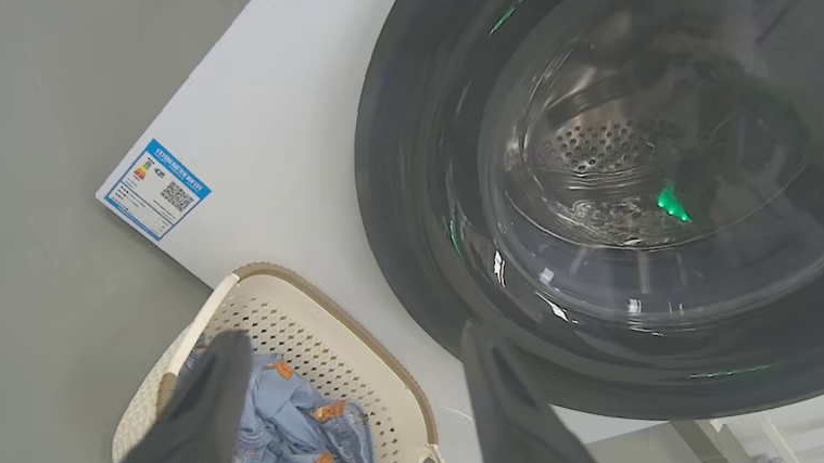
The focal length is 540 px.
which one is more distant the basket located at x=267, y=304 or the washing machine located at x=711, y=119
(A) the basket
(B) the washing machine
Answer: A
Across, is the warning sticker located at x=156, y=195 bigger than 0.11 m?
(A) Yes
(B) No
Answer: B
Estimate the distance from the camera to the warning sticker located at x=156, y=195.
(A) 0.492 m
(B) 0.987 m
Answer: A
